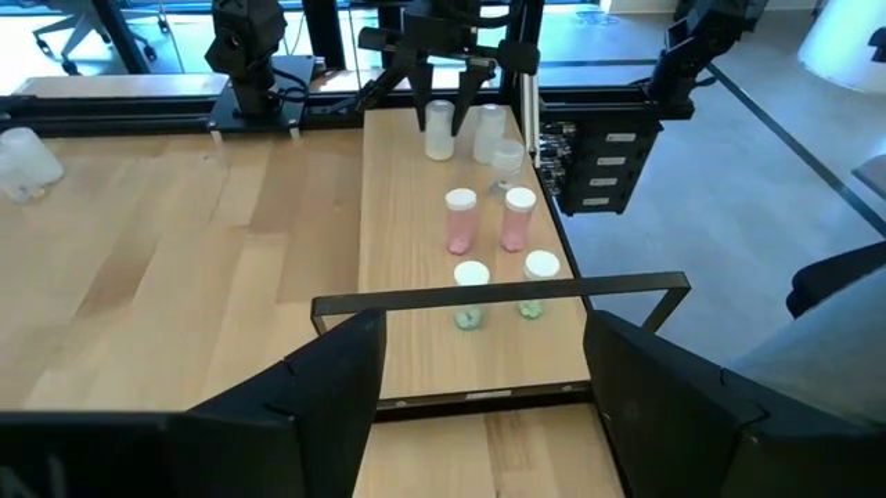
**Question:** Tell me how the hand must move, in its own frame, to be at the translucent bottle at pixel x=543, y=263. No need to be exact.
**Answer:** The gripper should go 2 inches to the right, 3 inches down and 9 inches forward.

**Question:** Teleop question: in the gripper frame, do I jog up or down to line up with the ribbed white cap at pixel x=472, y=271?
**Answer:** For pointing at the ribbed white cap at pixel x=472, y=271, the required vertical shift in the gripper's frame is down.

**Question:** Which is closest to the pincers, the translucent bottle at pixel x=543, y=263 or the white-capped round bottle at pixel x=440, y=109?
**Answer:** The translucent bottle is closer.

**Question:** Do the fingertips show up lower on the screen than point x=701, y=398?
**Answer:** No.

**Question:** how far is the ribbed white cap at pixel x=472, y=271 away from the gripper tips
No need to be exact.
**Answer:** 9 inches from the fingertips.

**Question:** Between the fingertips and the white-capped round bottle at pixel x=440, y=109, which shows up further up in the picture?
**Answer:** The white-capped round bottle at pixel x=440, y=109 is further up in the picture.

